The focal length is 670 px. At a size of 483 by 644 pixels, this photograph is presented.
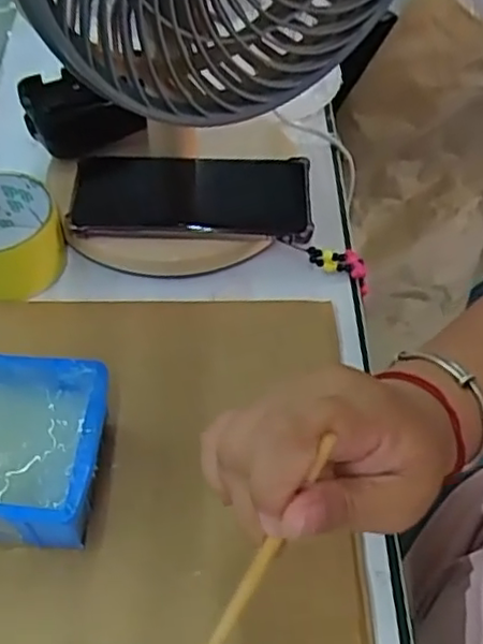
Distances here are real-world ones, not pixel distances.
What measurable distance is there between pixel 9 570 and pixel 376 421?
8.66 inches

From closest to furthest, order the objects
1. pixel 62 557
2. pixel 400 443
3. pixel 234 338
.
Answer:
pixel 400 443 < pixel 62 557 < pixel 234 338

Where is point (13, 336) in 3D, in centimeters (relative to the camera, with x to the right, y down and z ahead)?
(-15.4, 1.0, 44.5)

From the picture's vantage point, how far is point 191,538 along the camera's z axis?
13.61 inches

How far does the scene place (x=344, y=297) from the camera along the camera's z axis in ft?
1.56

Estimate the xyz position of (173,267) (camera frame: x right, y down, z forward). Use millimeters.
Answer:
(-47, -36, 471)

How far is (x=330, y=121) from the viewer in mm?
617

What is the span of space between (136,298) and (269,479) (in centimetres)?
26.1

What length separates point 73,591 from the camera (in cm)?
33.1

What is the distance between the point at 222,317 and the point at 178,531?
0.16 m

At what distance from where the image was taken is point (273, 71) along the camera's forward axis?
38.6 centimetres

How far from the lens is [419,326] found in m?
1.06

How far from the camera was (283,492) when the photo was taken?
226 mm

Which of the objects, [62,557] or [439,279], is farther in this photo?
[439,279]

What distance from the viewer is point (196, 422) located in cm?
41.8

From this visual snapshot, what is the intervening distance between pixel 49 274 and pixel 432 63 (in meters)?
0.57

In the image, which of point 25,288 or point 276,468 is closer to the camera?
point 276,468

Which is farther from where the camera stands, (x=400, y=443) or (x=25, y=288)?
(x=25, y=288)

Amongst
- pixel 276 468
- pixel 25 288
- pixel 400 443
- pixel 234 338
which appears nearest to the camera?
pixel 276 468

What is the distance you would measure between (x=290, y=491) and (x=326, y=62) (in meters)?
0.26

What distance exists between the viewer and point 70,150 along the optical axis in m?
0.52

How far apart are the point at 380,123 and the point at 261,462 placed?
0.78 meters

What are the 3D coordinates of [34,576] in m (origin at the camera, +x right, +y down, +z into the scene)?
(-0.110, 0.135, 0.335)
